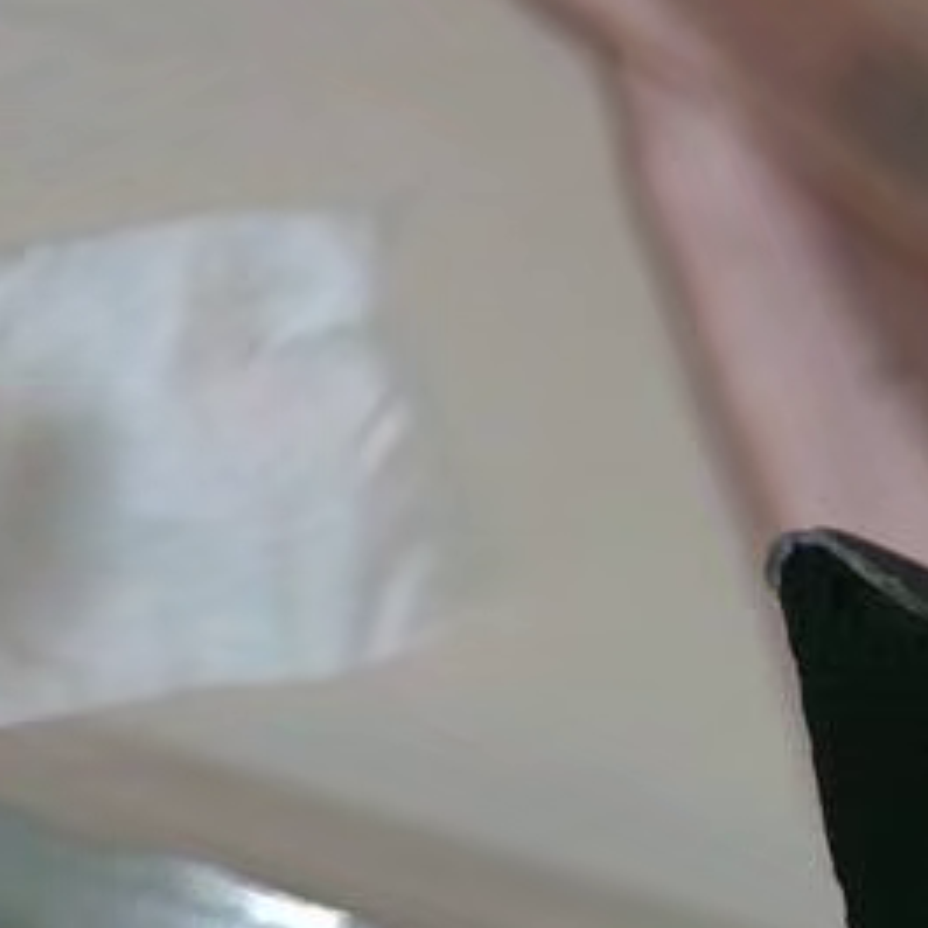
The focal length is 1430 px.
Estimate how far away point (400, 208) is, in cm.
29.0
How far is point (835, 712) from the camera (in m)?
0.103
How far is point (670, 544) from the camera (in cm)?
27.8
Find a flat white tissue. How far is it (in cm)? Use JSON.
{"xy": [145, 464], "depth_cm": 27.7}
